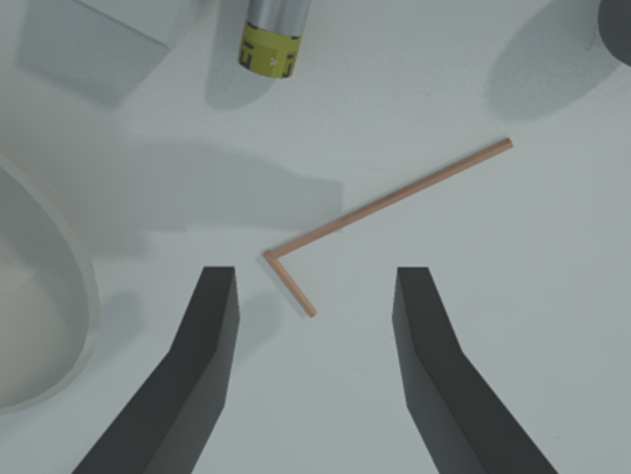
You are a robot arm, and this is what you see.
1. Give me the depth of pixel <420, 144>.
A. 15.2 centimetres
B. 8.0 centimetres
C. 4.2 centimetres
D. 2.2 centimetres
A
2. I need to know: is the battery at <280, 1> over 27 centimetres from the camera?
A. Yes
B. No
B
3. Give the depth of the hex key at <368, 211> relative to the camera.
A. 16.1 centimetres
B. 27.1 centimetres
A
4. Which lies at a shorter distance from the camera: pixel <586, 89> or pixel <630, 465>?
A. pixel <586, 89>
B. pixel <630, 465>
A
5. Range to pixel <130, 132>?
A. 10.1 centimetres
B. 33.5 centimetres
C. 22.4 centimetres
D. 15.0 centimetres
D
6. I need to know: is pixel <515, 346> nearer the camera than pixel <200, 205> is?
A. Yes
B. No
B
